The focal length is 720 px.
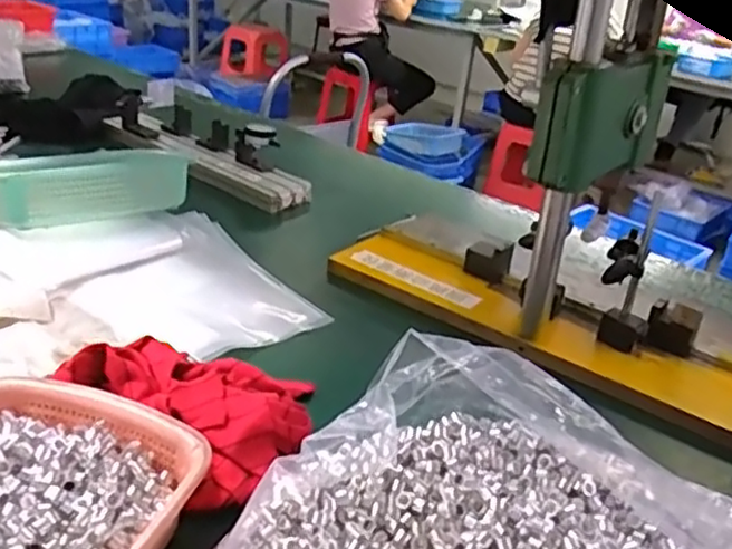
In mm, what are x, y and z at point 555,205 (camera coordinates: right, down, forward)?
(198, -72, 755)

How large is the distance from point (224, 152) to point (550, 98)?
0.758 meters

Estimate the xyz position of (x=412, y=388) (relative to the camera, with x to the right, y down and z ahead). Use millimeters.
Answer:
(36, 90, 568)

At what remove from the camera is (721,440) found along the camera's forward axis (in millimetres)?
712

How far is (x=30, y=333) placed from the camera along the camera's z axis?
71.0 centimetres

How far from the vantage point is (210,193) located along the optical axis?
108.8 centimetres

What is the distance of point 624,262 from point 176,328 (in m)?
0.505

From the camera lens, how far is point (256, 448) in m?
0.604

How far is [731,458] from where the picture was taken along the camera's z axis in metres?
0.702

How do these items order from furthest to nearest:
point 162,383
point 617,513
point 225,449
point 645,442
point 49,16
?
1. point 49,16
2. point 645,442
3. point 162,383
4. point 225,449
5. point 617,513

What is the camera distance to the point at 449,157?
9.332 feet

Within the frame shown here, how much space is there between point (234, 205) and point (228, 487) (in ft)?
1.991

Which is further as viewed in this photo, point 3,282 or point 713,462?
point 3,282

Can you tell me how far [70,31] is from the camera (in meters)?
2.346

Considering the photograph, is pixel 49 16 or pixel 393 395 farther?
pixel 49 16

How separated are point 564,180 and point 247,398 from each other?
0.371m

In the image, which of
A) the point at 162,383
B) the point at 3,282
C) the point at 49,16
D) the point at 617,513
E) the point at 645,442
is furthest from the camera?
the point at 49,16

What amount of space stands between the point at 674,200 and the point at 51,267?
241.4 cm

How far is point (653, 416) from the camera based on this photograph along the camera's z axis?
756mm

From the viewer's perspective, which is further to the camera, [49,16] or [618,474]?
[49,16]

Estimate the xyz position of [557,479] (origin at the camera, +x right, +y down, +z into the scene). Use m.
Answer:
(0.149, 0.159, 0.561)

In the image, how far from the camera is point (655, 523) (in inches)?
21.24

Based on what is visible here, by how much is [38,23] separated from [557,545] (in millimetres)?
1962
